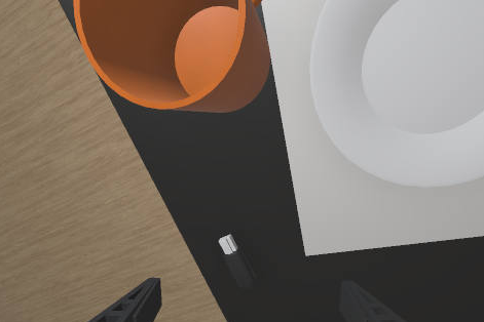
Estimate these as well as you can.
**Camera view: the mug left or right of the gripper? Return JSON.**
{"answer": "left"}

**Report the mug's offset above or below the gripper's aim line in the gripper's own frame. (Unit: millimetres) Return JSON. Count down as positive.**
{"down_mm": -141}

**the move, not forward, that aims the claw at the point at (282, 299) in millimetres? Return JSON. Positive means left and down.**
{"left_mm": -30, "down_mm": 84}

